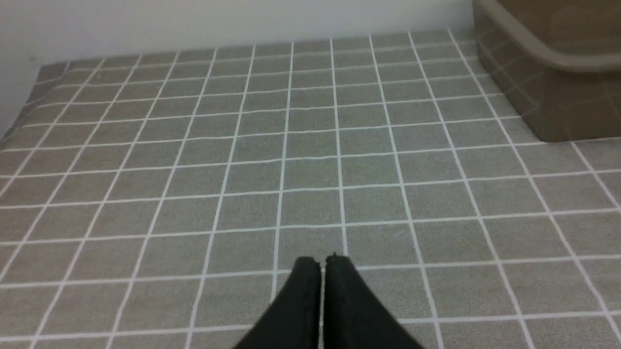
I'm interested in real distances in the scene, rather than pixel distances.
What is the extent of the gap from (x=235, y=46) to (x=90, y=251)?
0.323m

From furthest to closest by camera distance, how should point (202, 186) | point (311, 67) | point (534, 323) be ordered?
point (311, 67) → point (202, 186) → point (534, 323)

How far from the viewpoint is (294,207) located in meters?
0.330

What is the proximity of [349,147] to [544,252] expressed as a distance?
0.554ft

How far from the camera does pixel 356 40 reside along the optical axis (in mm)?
532

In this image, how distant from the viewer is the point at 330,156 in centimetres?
37.2

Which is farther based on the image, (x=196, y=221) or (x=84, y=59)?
(x=84, y=59)

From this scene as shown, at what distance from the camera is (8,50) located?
0.548m

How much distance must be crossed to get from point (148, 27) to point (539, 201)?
0.473 metres

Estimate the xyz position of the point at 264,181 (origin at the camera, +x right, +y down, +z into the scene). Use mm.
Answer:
(-39, 1, 355)

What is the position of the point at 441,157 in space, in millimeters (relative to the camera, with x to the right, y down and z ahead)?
(106, -18, 360)

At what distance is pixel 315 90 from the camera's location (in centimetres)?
45.4

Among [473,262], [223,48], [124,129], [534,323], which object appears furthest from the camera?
[223,48]

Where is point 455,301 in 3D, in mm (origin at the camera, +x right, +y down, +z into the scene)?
(85, 72, 261)

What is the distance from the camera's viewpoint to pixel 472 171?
0.344 meters

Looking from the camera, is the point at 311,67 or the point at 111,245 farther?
the point at 311,67

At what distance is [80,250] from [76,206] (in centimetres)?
5.1

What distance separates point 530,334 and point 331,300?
0.195 metres

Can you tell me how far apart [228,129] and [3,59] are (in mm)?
357

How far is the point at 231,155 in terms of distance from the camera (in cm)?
38.2

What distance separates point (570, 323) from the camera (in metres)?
0.246

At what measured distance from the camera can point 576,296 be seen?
0.257 meters

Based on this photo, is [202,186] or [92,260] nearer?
[92,260]
